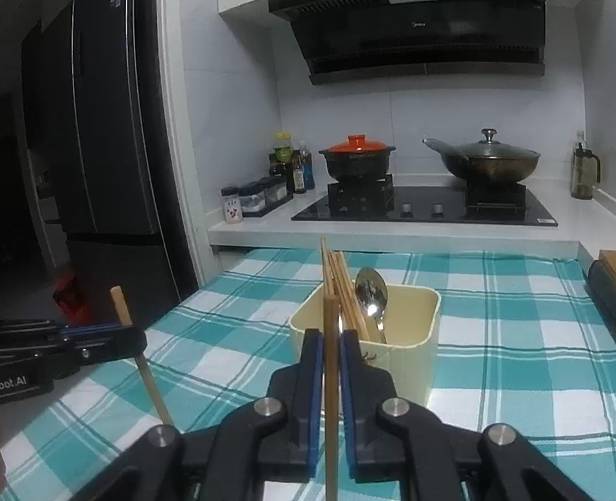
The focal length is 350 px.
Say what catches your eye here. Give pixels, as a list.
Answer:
- holder (391, 336)

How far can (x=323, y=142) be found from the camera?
1382 mm

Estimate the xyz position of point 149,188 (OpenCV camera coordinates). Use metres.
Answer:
(-0.507, -0.195, 1.005)

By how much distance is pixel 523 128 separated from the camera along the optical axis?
3.383 feet

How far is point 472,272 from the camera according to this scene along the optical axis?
67.5cm

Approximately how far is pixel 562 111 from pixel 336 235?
985mm

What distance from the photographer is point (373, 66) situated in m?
1.09

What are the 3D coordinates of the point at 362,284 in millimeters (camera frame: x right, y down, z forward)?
(70, 44, 438)

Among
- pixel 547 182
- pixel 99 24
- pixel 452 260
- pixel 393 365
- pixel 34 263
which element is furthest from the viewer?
pixel 34 263

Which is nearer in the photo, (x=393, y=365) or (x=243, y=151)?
(x=393, y=365)

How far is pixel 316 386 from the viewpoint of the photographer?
0.09 meters

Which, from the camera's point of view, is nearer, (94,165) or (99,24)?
(99,24)

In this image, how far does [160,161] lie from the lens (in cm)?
92.1

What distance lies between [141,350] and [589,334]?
60.4 cm

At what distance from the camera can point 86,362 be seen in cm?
14.6

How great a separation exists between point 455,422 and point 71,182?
1.60m

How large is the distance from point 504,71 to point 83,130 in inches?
63.24

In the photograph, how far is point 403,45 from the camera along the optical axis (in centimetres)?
98.0
